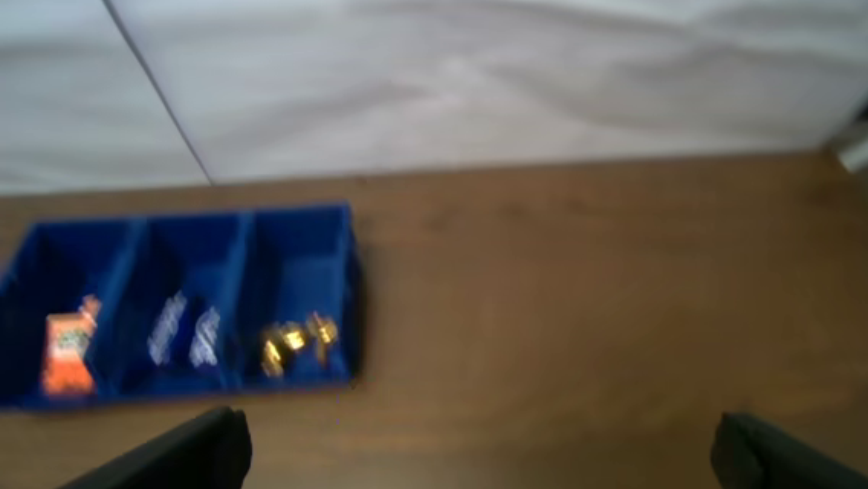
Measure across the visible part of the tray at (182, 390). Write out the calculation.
True size ≈ 17.0 cm
Opposite edges: (173, 214), (182, 394)
Size in pixels = √((182 - 173)² + (394 - 214)²) = 180 px
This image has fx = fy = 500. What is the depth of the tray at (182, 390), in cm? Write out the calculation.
Depth = focal length · true size / size in pixels = 500 · 17.0 / 180 = 47.2 cm
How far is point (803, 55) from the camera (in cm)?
54.6
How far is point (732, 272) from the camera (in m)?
0.555
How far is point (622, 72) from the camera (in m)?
0.542
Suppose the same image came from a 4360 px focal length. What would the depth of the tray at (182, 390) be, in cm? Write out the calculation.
Depth = focal length · true size / size in pixels = 4360 · 17.0 / 180 = 411.8 cm
